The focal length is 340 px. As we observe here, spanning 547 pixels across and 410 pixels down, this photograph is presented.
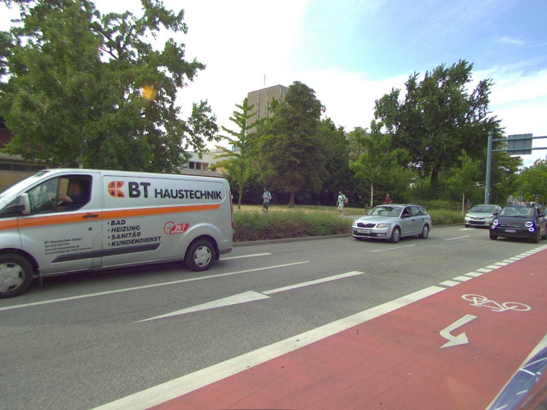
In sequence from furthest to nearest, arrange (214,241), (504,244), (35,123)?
(504,244)
(35,123)
(214,241)

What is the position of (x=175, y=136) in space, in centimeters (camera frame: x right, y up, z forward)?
(-577, 391, 1974)

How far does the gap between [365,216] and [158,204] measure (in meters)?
9.45

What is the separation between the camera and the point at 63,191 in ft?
18.2

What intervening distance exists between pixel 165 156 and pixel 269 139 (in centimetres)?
1358

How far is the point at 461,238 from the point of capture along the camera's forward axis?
14.6 m

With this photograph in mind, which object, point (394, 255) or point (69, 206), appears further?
point (394, 255)

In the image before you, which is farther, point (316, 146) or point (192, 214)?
point (316, 146)

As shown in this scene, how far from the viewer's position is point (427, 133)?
4358 cm

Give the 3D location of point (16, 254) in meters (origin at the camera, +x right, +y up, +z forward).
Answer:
(-3.81, -0.71, 4.88)

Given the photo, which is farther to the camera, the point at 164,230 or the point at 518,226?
the point at 518,226

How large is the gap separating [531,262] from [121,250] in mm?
9898

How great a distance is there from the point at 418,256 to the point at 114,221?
797 centimetres

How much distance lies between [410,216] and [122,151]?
13209 millimetres

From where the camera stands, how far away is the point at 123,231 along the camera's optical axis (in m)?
5.91

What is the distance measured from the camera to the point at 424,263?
8568mm

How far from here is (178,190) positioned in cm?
662

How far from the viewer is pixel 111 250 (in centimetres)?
581

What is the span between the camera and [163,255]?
21.2 ft

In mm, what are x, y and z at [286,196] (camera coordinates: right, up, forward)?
(1505, 914, 39691)

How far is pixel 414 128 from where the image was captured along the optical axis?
47511mm

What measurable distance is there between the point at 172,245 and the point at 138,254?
0.66m

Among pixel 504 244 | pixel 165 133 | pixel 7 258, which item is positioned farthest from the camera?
pixel 165 133
